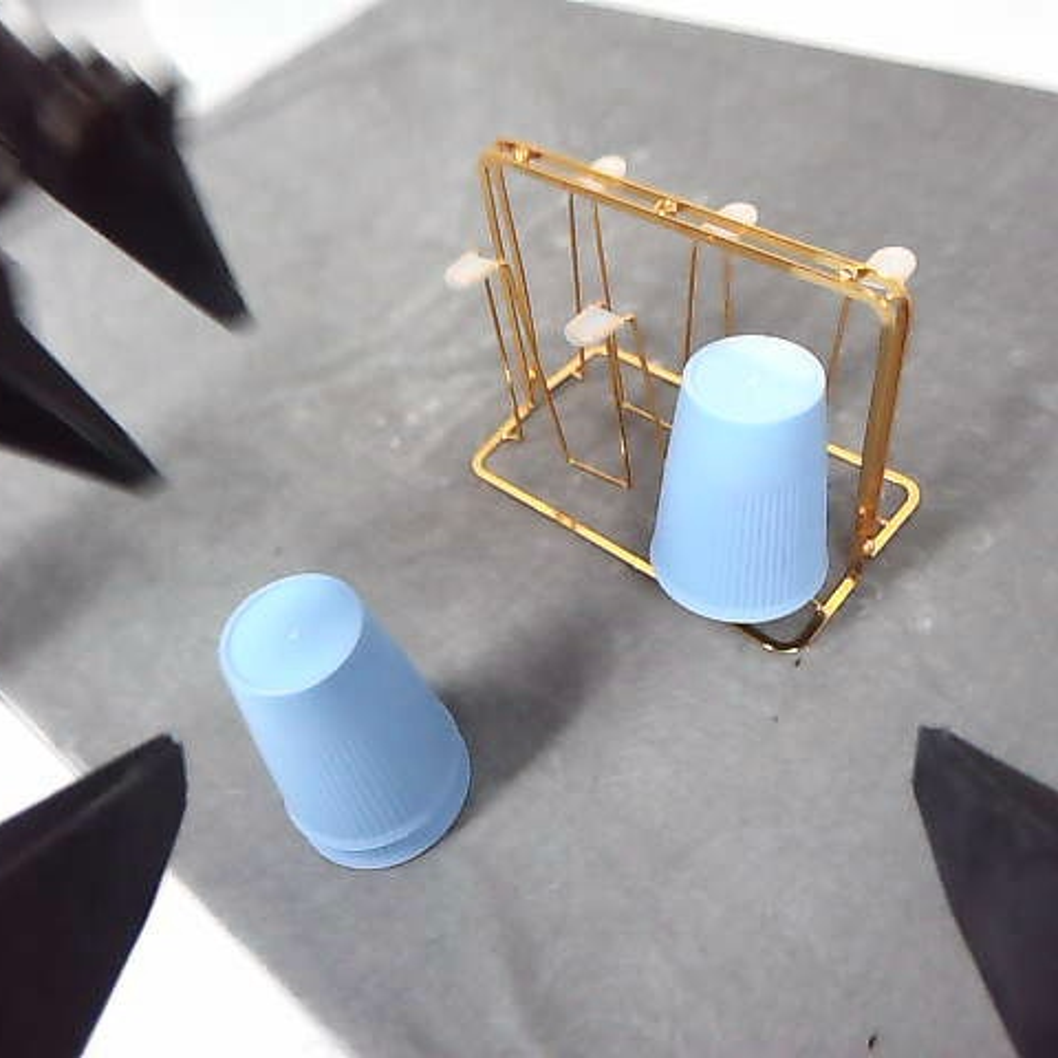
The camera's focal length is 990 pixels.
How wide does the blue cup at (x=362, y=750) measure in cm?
6.9
